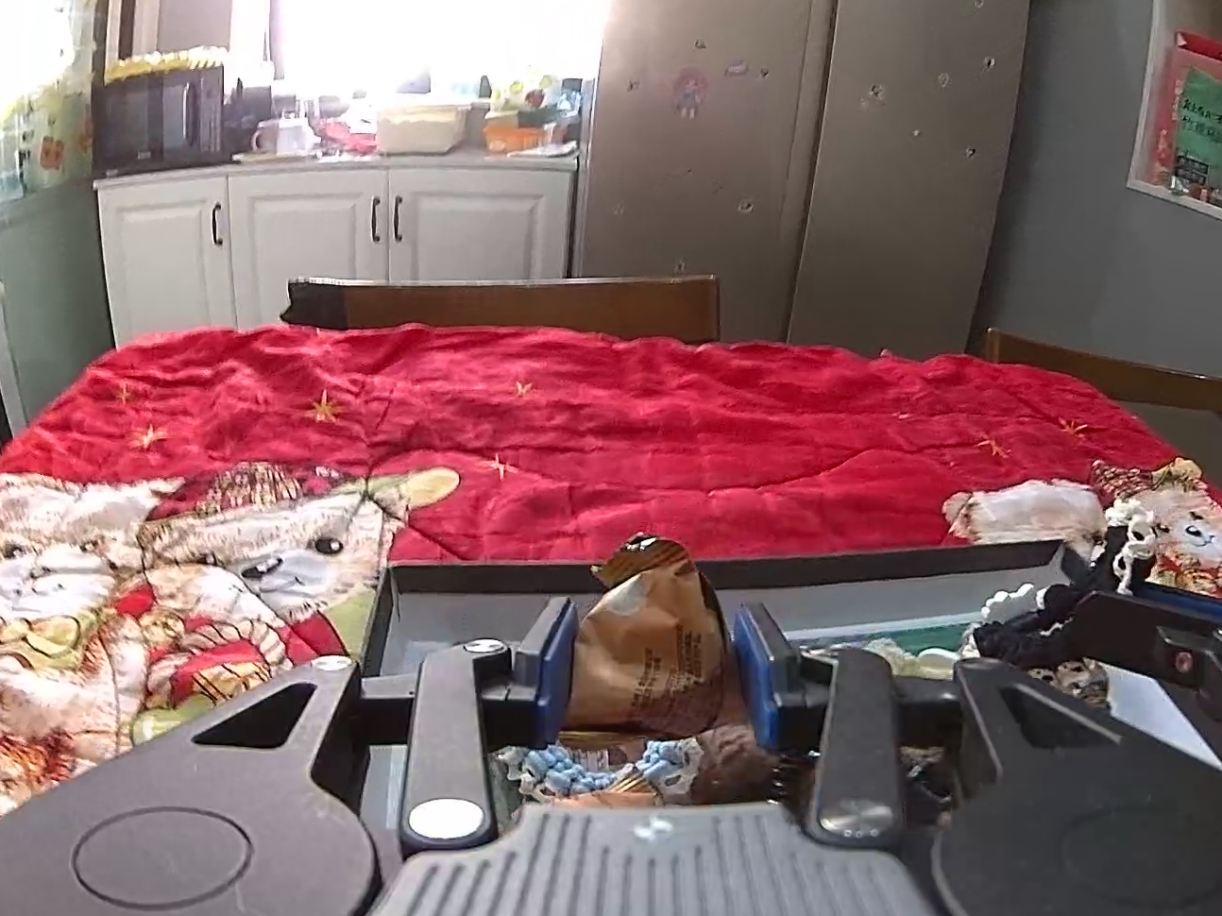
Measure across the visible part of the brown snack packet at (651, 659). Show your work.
Actual size: about 3.9 cm
Edges: (642, 732), (666, 540)
Apparent size = sqrt((666 - 642)^2 + (732 - 540)^2) = 193 px
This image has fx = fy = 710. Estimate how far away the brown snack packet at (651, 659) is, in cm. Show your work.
Depth = focal length * actual size / apparent size = 710 * 3.9 / 193 = 14.3 cm
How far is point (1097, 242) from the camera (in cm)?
117.1
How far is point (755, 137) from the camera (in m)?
1.274
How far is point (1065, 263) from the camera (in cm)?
127.2
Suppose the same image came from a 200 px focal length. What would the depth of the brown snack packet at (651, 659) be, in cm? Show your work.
Depth = focal length * actual size / apparent size = 200 * 3.9 / 193 = 4.0 cm
